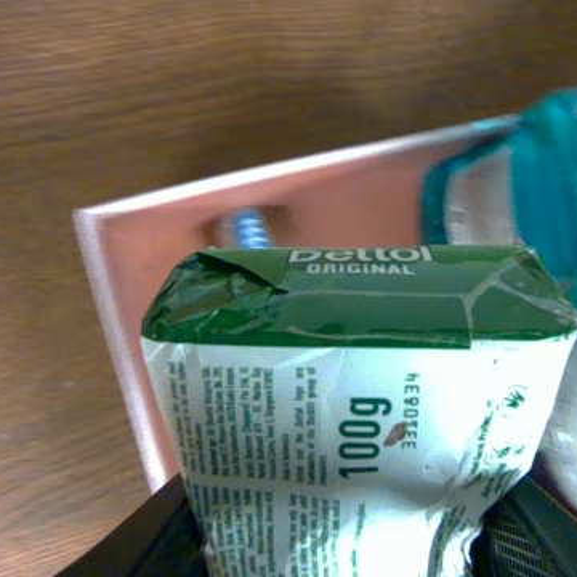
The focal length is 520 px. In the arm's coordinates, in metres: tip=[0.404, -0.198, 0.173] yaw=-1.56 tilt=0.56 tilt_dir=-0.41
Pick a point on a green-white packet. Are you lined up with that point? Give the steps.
Green-white packet: at (355, 366)
Spot straight below the gripper: (349, 473)
Offset right in the picture ~ -0.009 m
Offset up in the picture ~ 0.023 m
Picture right, in the arm's axes = (cos(yaw), sin(yaw)) = (cos(-1.56), sin(-1.56)) = (0.011, -1.000)
Picture up, in the arm's axes = (-sin(yaw), cos(yaw)) = (1.000, 0.011)
Move = offset right * picture right + offset up * picture up = -0.009 * (0.011, -1.000) + 0.023 * (1.000, 0.011) = (0.023, 0.009) m
Goal = tip + move = (0.404, -0.198) + (0.023, 0.009) = (0.427, -0.189) m
Length of the move = sqrt(0.023**2 + 0.009**2) = 0.025 m
Lined up (within 0.02 m)? 0.025 >= 0.02, so no
